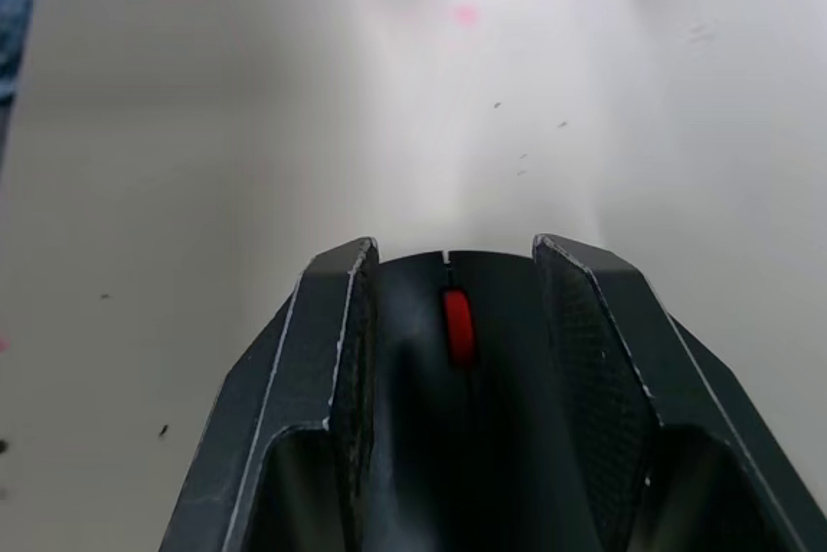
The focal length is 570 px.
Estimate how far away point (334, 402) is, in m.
0.061
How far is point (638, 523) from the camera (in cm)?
6.3
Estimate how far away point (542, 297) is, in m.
0.115
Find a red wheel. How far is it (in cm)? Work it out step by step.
Location: (458, 325)
Edges: (454, 288), (465, 366)
Apparent size = sqrt((465 - 454)^2 + (366 - 288)^2) = 79 px
Real size ≈ 1.6 cm
Distance = focal length * real size / apparent size = 570 * 1.6 / 79 = 11.5 cm
